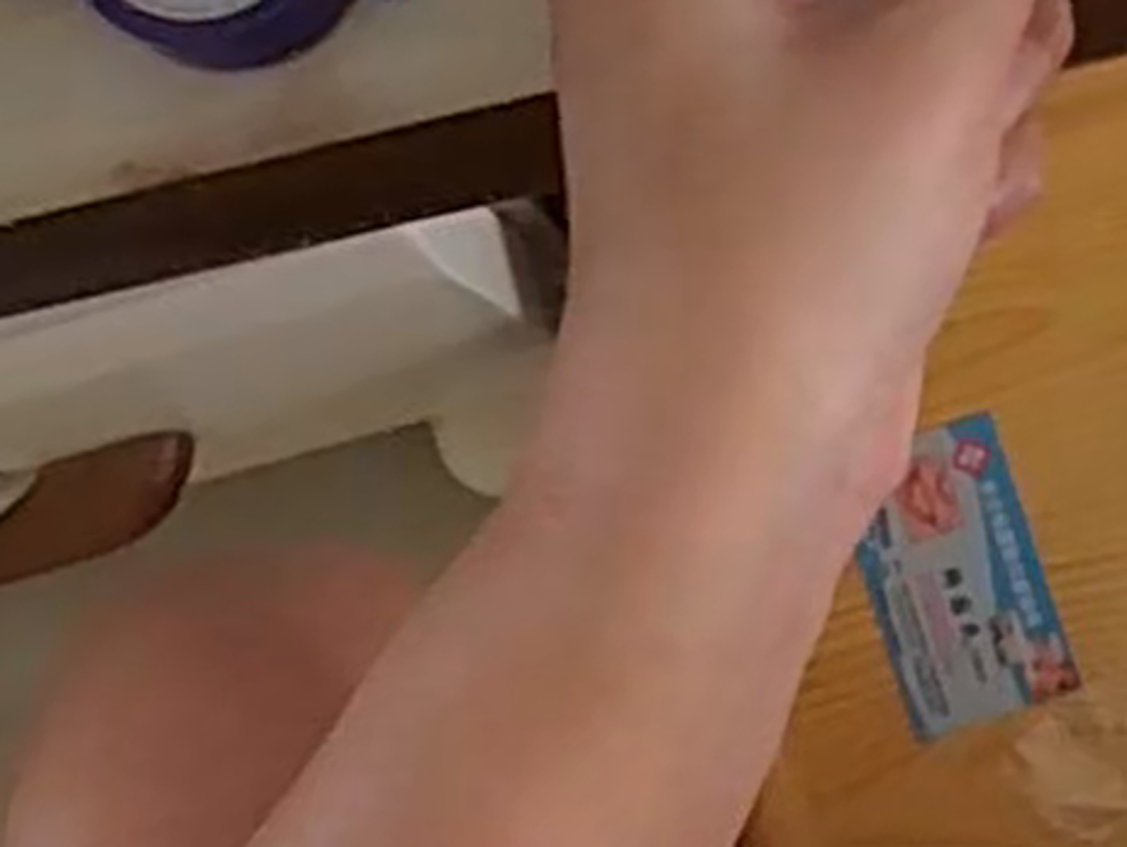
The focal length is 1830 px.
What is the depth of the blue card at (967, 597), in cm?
57.2
